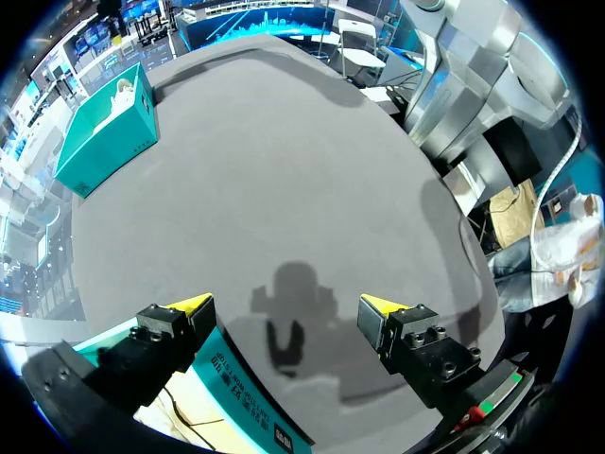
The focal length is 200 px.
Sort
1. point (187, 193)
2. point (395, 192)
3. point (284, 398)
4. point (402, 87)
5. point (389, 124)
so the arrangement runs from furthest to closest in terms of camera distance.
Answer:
point (402, 87)
point (389, 124)
point (395, 192)
point (187, 193)
point (284, 398)

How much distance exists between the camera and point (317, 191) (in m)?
0.37

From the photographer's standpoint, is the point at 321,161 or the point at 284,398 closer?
the point at 284,398

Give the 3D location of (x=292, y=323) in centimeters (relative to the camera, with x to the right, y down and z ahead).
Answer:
(-0.7, 15.7, 29.6)

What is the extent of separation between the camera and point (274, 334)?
0.29 meters

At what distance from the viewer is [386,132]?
448mm

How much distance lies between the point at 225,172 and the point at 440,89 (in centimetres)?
72.0

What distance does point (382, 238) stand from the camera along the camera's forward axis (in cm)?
35.5

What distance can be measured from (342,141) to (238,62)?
0.52 meters

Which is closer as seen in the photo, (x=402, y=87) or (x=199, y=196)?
(x=199, y=196)

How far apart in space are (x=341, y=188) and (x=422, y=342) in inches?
13.61

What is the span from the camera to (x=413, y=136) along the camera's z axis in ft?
2.25

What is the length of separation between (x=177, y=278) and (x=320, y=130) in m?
0.43

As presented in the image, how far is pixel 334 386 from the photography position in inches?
10.35

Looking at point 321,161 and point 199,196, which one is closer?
point 199,196

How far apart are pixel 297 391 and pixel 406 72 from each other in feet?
4.84

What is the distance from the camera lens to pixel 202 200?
34.8 centimetres

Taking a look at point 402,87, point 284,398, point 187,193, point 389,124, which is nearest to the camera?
point 284,398

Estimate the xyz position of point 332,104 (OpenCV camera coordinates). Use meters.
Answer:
(0.096, -0.329, 0.463)

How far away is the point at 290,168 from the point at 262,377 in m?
0.39

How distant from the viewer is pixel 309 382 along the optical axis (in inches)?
10.37

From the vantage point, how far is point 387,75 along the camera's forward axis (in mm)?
907

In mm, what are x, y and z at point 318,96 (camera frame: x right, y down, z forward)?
(59, -359, 469)
